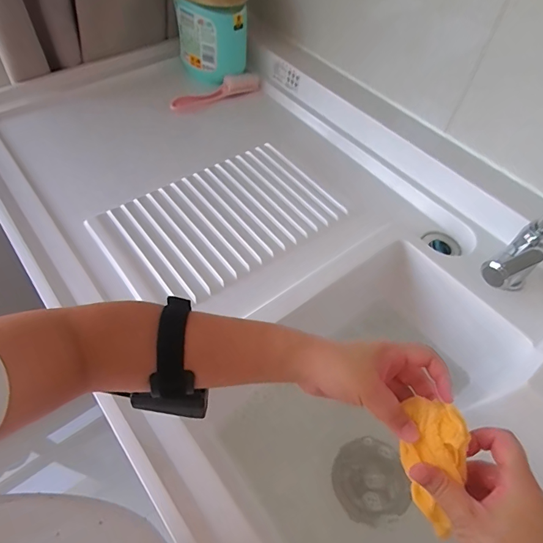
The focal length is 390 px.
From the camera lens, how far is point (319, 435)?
552 mm

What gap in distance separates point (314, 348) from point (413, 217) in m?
0.477

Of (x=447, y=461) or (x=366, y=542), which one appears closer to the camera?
(x=447, y=461)

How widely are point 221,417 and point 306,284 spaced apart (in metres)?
0.219

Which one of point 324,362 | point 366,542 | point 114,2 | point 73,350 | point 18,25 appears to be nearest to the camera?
point 73,350

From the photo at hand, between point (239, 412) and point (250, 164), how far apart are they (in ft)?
1.386

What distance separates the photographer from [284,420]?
561mm

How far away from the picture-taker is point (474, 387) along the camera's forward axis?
576 mm

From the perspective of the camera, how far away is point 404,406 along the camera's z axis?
1.103 ft

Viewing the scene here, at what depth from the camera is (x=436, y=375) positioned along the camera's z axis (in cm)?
33.8

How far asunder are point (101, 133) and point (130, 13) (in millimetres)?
284

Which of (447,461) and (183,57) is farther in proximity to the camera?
(183,57)

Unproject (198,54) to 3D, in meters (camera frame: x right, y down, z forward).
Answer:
(-0.146, -0.433, 0.786)

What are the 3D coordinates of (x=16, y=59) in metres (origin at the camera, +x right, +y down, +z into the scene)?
(-0.541, -0.450, 0.833)

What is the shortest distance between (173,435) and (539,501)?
0.351 m

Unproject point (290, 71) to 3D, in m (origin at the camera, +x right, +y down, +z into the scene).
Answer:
(0.038, -0.395, 0.777)

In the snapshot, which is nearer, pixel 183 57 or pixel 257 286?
pixel 257 286

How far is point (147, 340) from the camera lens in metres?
0.320

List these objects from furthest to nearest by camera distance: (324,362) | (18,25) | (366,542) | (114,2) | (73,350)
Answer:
(114,2), (18,25), (366,542), (324,362), (73,350)

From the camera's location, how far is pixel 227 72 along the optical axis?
818mm

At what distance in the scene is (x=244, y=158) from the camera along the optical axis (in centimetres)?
69.9

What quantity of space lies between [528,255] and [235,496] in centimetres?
44.2

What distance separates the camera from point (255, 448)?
53.5 centimetres
